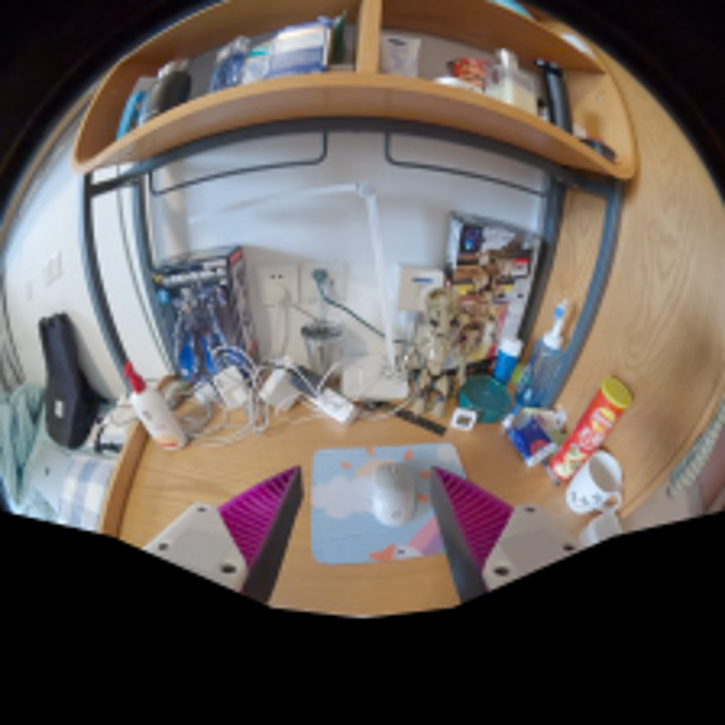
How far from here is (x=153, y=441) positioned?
1.717 feet

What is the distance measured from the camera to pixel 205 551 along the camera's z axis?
2.59 inches

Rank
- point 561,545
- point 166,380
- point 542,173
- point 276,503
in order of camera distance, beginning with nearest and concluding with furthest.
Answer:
1. point 561,545
2. point 276,503
3. point 542,173
4. point 166,380

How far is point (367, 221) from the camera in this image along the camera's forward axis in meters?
0.560

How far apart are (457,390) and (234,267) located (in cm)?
60.0

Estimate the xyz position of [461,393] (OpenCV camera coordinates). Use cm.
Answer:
(23.1, 7.4, 63.6)

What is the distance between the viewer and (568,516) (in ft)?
1.300

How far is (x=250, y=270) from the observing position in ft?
1.975

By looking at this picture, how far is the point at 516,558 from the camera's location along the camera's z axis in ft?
0.206

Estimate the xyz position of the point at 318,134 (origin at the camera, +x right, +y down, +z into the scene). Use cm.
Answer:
(-8.9, -45.5, 42.3)

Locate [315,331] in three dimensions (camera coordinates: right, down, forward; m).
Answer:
(-0.108, -0.068, 0.640)

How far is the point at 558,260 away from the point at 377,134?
51.8 cm

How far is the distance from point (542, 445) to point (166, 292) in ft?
2.957

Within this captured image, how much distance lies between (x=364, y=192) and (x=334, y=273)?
0.225 m

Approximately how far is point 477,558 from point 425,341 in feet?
1.899

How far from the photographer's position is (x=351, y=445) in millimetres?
567

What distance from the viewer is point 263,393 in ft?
1.892

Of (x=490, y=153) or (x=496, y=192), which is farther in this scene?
(x=496, y=192)

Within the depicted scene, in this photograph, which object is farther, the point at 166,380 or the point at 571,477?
the point at 166,380

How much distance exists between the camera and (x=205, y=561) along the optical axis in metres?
0.061

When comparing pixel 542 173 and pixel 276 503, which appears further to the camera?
pixel 542 173

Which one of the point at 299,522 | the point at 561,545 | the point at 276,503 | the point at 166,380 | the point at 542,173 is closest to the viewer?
the point at 561,545

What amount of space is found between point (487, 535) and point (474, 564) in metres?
0.019
